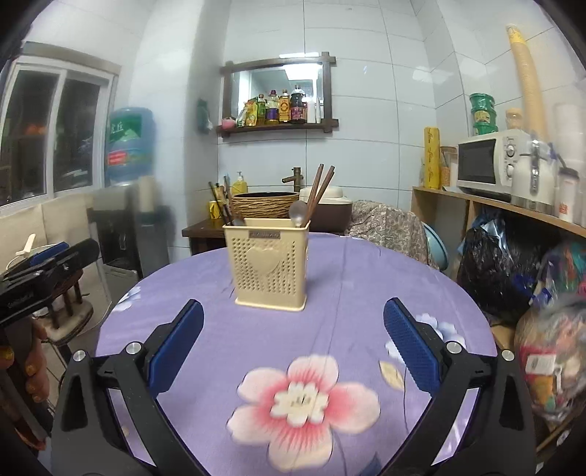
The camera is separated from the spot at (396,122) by 118.7 centimeters.
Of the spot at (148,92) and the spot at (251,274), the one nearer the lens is the spot at (251,274).
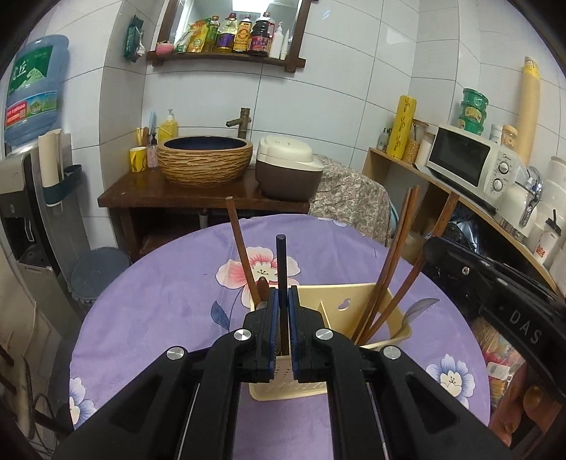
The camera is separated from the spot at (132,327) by 25.1 centimeters.
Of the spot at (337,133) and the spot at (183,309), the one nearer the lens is the spot at (183,309).
